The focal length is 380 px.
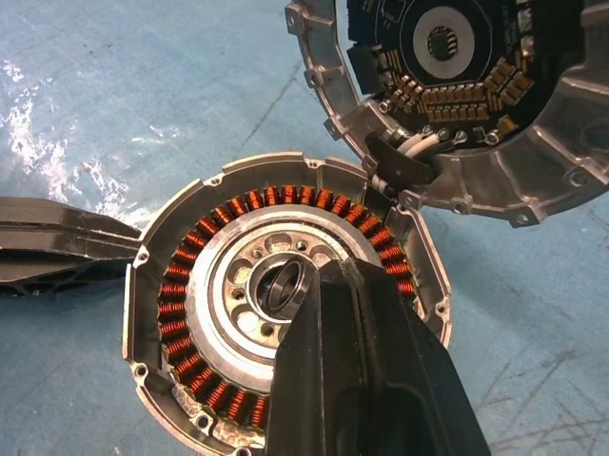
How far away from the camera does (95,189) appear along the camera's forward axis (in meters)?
0.175

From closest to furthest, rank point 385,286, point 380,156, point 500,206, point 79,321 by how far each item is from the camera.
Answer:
point 385,286 → point 500,206 → point 380,156 → point 79,321

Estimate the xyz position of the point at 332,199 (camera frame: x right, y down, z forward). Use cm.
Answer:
(1.2, -1.1, 13.7)

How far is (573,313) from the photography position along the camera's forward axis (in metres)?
0.143

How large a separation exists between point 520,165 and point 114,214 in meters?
0.156

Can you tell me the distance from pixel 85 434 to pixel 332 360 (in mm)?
108

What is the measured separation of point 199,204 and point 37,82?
0.509 feet

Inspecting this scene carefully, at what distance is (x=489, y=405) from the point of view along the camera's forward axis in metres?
0.128

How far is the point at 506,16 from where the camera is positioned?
7.8cm

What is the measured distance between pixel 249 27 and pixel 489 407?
0.233 meters

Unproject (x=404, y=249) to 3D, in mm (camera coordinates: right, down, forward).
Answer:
(36, 7, 127)

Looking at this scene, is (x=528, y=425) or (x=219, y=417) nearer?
(x=219, y=417)

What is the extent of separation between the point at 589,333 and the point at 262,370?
0.122m

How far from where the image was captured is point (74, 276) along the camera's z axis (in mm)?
129

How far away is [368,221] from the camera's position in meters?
0.129

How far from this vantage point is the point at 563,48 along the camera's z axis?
0.237ft

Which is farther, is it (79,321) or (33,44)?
(33,44)

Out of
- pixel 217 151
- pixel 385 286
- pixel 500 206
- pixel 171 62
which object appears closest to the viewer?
pixel 385 286

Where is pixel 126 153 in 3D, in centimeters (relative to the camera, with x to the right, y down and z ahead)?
(-8.4, -3.7, 18.5)

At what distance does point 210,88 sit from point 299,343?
17.5cm

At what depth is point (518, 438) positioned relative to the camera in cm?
12.3

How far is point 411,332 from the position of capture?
0.065 meters
